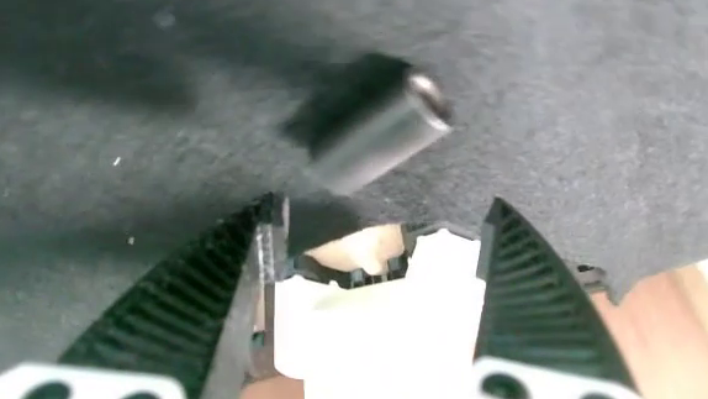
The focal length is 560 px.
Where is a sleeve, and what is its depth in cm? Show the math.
Position in the image: (369, 122)
Edge pixels: (309, 155), (432, 76)
Size in pixels = √((432 - 309)² + (155 - 76)²) = 146 px
Real size ≈ 4.1 cm
Distance = focal length × real size / size in pixels = 560 × 4.1 / 146 = 15.7 cm
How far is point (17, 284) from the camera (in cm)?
21.0
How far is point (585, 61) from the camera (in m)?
0.134
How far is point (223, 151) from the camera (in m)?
0.156
